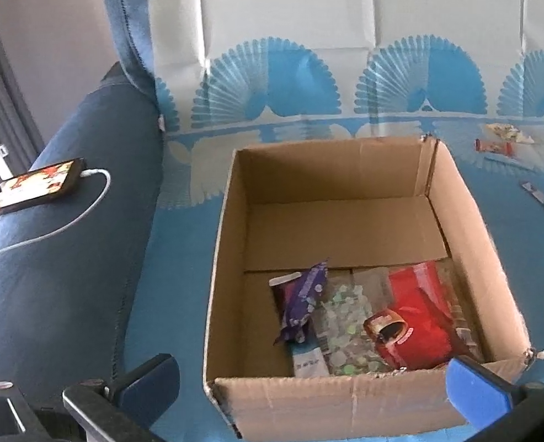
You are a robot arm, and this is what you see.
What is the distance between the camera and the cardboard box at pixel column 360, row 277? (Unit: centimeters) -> Approximately 48.8 cm.
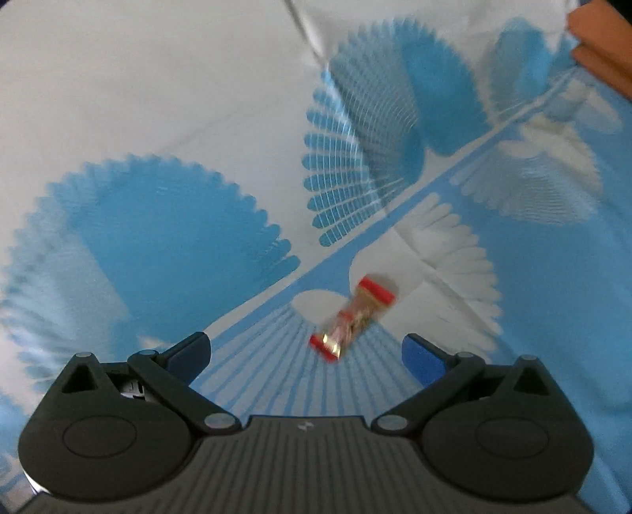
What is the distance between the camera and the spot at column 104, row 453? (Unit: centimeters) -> Approximately 4.0 cm.
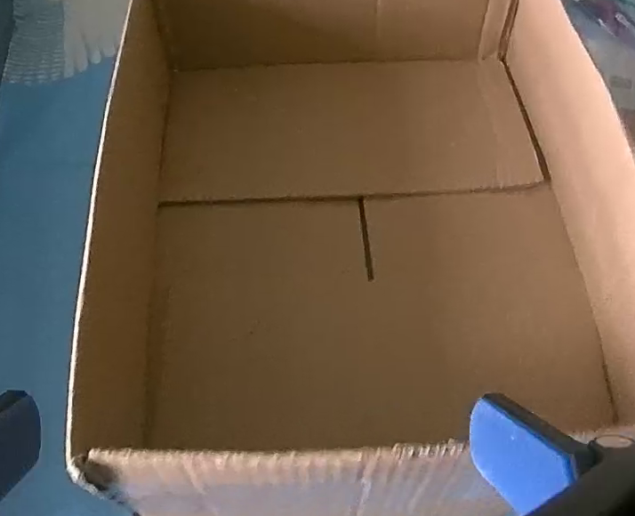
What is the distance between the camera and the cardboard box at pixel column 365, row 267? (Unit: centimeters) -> Approximately 41.4 cm.
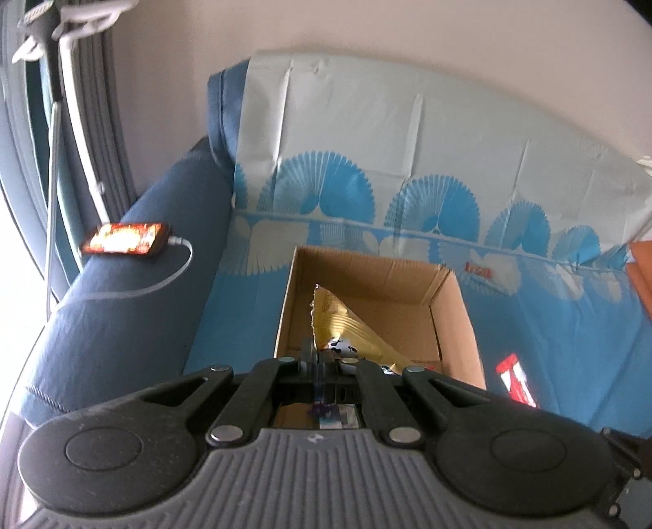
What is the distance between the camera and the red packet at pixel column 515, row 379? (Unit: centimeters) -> Approximately 18.8 cm.
